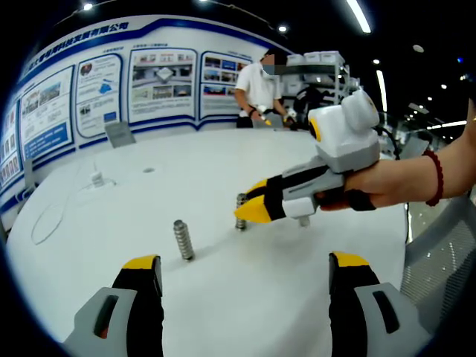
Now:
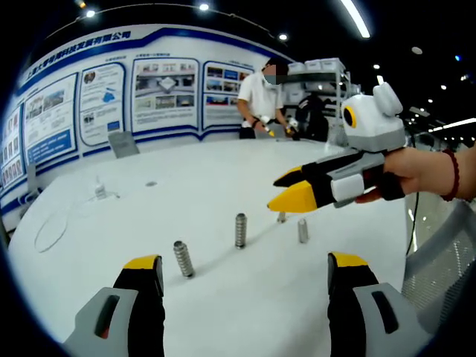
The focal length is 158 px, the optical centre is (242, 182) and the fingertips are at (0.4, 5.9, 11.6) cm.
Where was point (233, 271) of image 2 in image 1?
[234, 254]
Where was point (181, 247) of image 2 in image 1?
[181, 226]
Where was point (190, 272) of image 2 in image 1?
[189, 255]
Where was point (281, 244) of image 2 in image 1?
[282, 228]
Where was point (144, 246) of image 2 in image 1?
[142, 231]
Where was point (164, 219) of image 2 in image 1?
[162, 203]
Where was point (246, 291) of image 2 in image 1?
[248, 275]
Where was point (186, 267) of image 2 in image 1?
[186, 249]
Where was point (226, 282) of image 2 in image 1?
[227, 266]
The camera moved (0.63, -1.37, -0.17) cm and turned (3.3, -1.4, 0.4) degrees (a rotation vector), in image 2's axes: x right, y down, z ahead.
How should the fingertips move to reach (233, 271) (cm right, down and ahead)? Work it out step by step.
In image 1: (234, 254)
Lens distortion: too large to triangulate
Depth by eye ~ 18.2 cm
Right of the camera ~ -1.2 cm
Down from the camera ~ 11.5 cm
Offset = (right, down, depth) - fingertips = (-1.2, 11.5, 18.2) - (0.4, 5.9, 11.6) = (-1.6, 5.6, 6.6) cm
If I closed now, would that point be between the fingertips? no
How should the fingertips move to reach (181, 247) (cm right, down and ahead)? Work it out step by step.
In image 1: (181, 226)
Lens distortion: too large to triangulate
Depth by eye ~ 14.8 cm
Right of the camera ~ -6.5 cm
Down from the camera ~ 6.8 cm
Offset = (right, down, depth) - fingertips = (-6.5, 6.8, 14.8) - (0.4, 5.9, 11.6) = (-6.9, 0.9, 3.2) cm
If I closed now, would that point be between the fingertips? no
